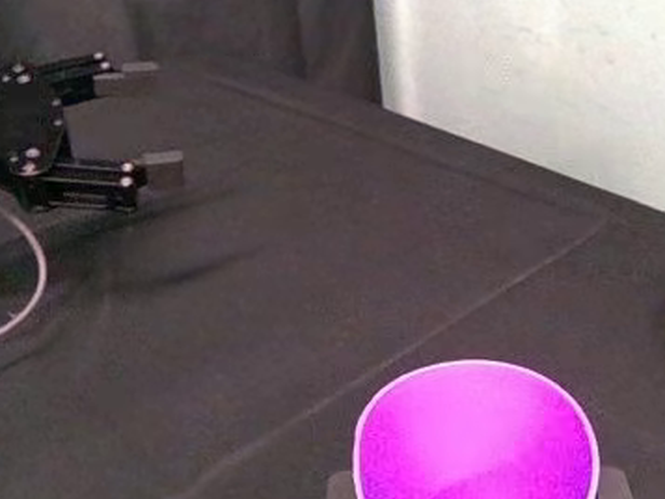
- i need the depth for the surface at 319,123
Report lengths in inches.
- Approx. 26 inches.
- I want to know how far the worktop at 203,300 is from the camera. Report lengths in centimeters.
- Approx. 43 centimeters.
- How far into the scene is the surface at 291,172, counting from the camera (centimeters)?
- Approx. 57 centimeters.
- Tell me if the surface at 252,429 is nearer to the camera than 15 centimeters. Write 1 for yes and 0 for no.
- 0
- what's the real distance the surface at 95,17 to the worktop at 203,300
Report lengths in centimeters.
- Approx. 52 centimeters.
